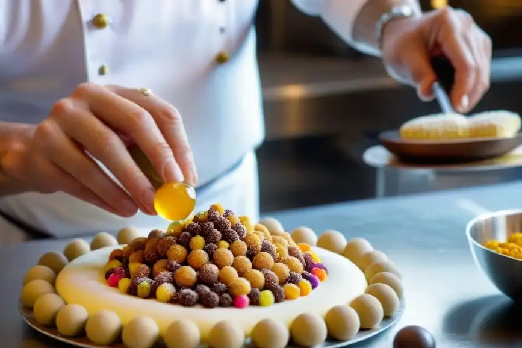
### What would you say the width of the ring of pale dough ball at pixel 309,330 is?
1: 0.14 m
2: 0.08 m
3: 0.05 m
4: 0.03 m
4

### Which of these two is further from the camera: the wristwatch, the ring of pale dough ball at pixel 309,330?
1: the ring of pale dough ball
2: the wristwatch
2

